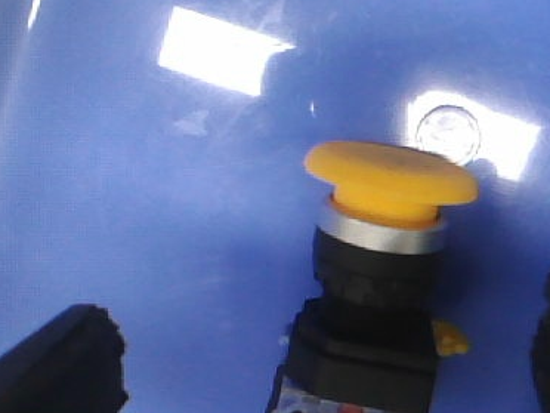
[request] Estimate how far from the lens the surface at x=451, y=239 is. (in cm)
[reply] 17.6 centimeters
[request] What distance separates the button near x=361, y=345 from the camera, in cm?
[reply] 15.2 centimeters
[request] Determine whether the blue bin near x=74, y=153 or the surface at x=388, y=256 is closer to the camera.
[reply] The surface at x=388, y=256
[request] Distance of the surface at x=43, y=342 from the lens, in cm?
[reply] 10.2 centimeters
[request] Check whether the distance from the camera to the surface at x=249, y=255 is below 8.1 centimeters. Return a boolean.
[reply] False
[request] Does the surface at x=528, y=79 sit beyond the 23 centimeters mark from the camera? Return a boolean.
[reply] False
